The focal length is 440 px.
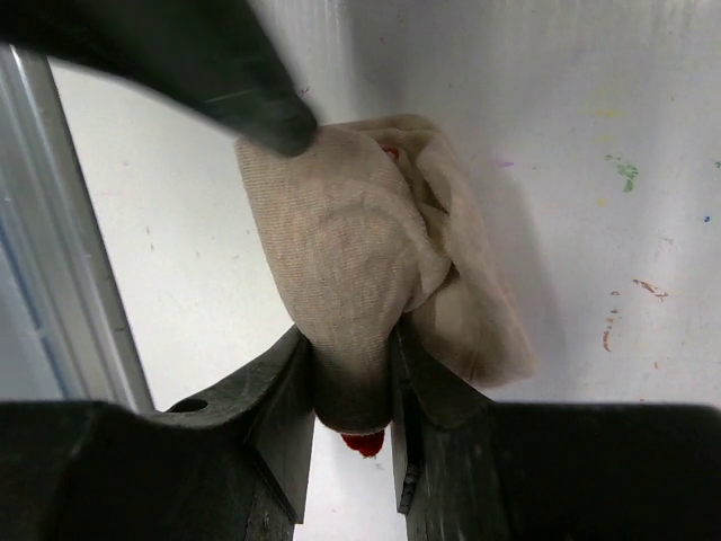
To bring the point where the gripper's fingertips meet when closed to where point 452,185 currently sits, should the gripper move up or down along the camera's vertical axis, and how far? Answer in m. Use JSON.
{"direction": "up", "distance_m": 0.040}

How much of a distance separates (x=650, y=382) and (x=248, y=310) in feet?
0.473

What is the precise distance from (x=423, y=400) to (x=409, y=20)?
9.8 centimetres

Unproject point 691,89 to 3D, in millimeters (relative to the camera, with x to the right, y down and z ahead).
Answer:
(71, -40, 97)

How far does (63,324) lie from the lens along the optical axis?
25.2 cm

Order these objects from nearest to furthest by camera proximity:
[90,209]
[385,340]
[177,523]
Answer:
[177,523] < [385,340] < [90,209]

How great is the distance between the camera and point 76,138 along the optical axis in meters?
0.193

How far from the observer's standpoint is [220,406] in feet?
0.244

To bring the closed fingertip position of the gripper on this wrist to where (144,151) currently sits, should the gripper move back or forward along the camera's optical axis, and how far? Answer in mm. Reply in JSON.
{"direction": "forward", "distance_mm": 28}

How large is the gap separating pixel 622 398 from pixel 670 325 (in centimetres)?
2.7

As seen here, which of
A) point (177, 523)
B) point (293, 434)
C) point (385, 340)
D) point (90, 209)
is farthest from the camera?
point (90, 209)

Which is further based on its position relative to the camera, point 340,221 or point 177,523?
point 340,221

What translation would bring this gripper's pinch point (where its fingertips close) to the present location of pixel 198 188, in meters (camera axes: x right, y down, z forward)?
(-0.061, -0.049, 0.023)

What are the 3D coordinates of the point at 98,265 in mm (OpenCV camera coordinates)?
(-136, -1, 220)

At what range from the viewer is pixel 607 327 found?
4.87 inches

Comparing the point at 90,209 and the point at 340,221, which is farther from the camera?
the point at 90,209

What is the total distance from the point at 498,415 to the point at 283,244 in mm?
81

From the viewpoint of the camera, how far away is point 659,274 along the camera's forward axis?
4.46 inches

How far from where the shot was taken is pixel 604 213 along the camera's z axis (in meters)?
0.114

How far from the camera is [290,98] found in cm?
6.4

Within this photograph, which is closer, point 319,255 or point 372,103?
point 319,255

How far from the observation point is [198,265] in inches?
7.39

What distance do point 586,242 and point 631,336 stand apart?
3.0 cm

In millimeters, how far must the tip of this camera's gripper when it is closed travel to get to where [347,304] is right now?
42

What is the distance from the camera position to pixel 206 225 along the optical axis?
0.177 metres

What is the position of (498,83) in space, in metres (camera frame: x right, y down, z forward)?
(0.033, -0.048, 0.114)
